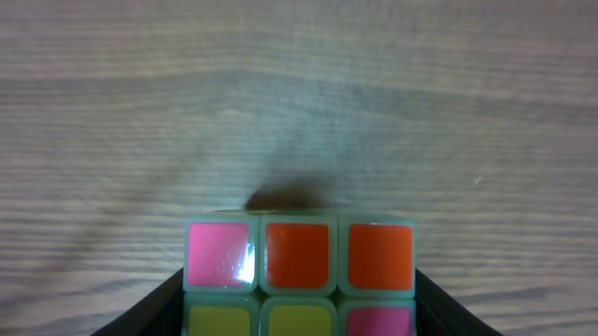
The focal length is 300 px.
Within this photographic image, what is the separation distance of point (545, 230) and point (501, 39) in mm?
96

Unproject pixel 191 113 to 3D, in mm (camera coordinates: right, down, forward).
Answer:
(-51, -26, 147)

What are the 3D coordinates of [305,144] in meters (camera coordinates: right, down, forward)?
(0.004, -0.011, 0.146)

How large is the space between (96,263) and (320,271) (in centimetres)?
12.4

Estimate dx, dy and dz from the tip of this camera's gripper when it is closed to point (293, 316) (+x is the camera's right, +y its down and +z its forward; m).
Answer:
(0.000, -0.001, -0.027)

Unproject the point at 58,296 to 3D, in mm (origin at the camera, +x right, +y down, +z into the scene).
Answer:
(-110, 60, 139)

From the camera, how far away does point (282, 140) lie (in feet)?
0.479

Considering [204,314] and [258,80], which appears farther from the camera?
[258,80]

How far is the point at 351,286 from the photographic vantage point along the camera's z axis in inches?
2.72

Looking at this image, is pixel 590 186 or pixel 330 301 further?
pixel 590 186

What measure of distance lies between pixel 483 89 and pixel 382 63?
0.051 m

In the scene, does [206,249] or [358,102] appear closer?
[206,249]

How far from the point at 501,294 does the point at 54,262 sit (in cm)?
20.9

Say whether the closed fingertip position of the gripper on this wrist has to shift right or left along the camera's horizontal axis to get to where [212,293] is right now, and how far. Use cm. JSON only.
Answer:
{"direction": "left", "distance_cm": 1.9}

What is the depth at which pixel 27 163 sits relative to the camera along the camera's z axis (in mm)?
144

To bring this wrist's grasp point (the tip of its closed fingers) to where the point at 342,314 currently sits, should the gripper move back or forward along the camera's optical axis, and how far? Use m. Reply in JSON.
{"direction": "back", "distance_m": 0.026}

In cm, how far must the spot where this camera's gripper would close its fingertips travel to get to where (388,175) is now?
7.3

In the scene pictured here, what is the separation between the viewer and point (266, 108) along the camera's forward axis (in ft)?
0.483

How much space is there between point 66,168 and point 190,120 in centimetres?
6.3

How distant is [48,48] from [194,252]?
0.491 ft

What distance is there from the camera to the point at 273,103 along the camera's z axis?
14.8 cm

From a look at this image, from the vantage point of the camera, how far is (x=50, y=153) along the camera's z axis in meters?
0.145

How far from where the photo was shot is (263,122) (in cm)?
14.7

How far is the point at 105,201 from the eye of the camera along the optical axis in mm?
143

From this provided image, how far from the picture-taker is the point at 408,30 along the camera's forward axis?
151 mm
